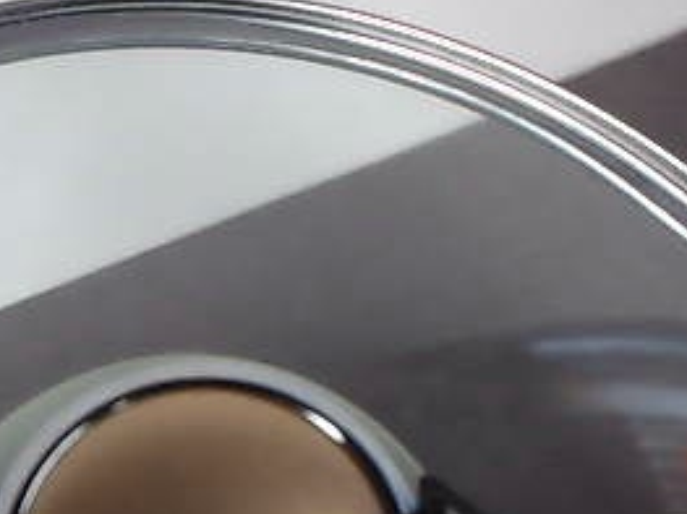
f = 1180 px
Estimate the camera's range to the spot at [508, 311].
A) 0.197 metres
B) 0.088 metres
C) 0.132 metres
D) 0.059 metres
A)
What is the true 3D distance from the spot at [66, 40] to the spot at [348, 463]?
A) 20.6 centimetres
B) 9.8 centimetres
B)
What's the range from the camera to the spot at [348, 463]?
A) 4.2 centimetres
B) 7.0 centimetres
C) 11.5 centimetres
C)
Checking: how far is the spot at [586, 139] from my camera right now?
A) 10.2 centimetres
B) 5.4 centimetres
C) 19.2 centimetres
C)
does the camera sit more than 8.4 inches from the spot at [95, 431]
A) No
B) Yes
A)
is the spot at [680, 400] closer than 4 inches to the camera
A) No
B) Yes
A)
